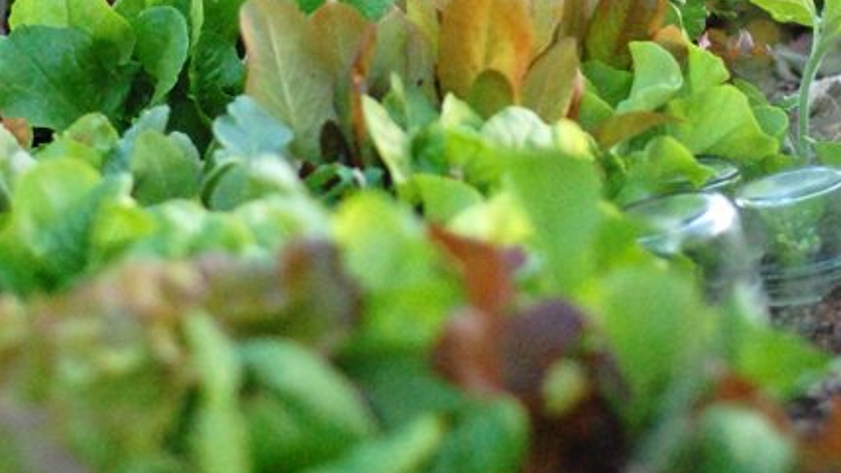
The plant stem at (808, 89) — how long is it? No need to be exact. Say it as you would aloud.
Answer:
seven centimetres
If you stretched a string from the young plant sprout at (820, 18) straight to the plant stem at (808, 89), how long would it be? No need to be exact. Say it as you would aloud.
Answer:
six centimetres
